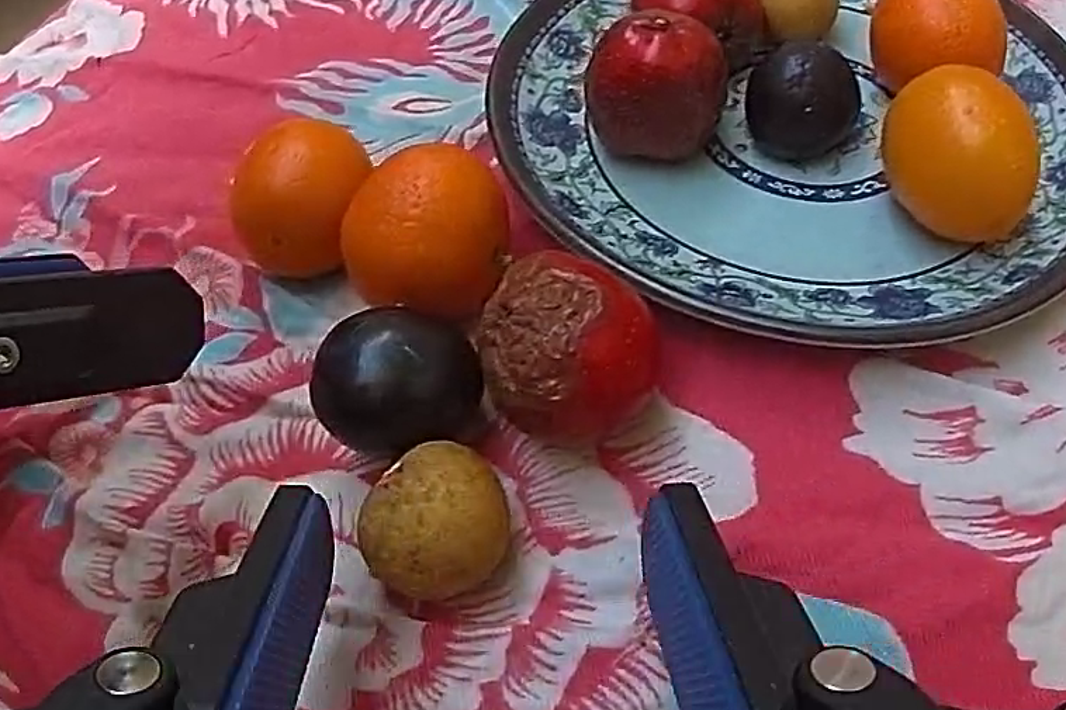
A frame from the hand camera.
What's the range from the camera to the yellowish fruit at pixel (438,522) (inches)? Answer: 4.7 in.
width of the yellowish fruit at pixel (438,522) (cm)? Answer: 2.4 cm.
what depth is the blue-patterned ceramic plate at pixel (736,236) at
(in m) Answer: 0.170 m.
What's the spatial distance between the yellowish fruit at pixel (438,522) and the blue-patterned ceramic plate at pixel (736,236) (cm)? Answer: 8.7 cm.
